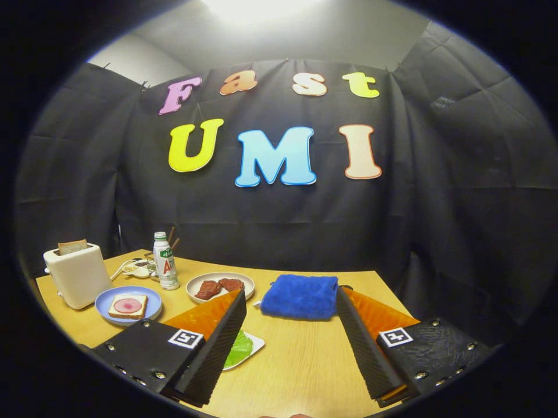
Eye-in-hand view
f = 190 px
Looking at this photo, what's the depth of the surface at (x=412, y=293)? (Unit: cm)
46.5 cm
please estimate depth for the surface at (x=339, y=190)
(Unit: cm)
58.0 cm
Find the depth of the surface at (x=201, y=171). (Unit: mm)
659 mm
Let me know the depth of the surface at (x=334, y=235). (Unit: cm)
58.4 cm
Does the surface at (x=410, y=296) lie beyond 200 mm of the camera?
Yep
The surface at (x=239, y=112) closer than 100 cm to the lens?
Yep
